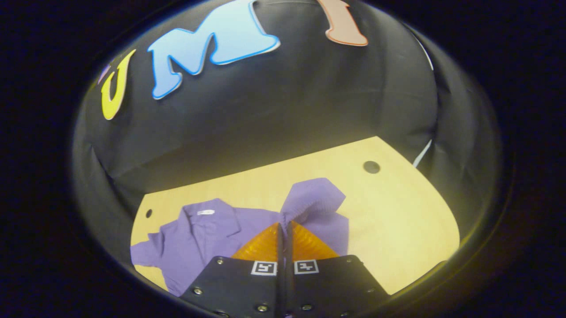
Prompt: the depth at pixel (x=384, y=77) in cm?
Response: 28 centimeters

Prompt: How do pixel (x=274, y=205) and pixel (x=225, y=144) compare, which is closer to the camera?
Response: pixel (x=274, y=205)

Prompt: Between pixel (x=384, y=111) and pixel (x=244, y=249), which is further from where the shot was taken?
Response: pixel (x=384, y=111)

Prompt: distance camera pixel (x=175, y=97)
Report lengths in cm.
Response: 25 centimeters

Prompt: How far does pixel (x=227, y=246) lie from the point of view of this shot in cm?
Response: 23 centimeters

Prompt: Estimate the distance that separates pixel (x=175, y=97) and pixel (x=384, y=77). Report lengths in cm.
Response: 60 centimeters

